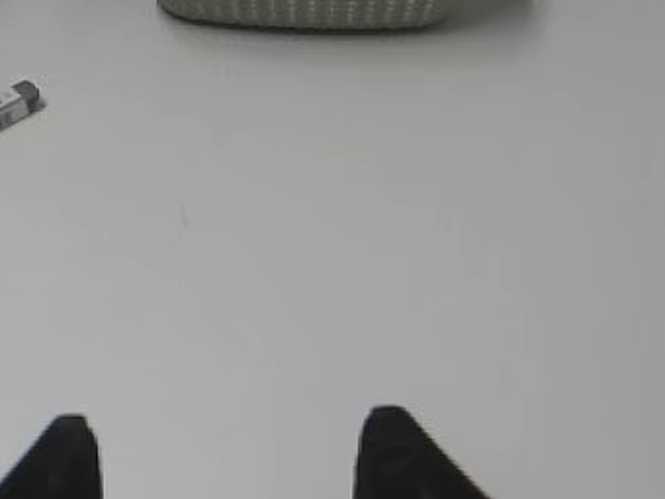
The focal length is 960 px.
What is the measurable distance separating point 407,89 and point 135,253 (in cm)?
17.7

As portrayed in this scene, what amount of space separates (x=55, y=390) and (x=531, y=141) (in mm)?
262

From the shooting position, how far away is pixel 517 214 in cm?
45.8

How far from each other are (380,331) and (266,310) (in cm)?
4.9

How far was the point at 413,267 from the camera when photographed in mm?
434

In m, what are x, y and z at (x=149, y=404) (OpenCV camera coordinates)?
(-0.073, 0.062, 0.379)

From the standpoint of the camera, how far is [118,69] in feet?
1.70

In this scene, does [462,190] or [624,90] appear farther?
[624,90]

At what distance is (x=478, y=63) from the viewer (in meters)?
0.53

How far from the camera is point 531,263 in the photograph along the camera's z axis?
43.8cm

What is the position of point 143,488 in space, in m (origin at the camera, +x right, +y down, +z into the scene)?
(-0.071, 0.090, 0.355)

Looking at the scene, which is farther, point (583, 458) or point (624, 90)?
point (624, 90)

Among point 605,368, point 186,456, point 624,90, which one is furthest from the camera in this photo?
point 624,90

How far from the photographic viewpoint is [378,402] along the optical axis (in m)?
0.39

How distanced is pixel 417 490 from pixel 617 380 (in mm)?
321

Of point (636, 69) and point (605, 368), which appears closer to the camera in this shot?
point (605, 368)

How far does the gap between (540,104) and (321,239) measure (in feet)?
0.49

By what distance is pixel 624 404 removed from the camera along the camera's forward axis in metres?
0.39

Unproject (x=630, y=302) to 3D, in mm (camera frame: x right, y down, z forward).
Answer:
(127, 23, 426)

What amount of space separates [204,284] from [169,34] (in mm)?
186

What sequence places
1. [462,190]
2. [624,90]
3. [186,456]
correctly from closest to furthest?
[186,456] < [462,190] < [624,90]

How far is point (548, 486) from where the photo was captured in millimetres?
366

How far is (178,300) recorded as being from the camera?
41.4 centimetres
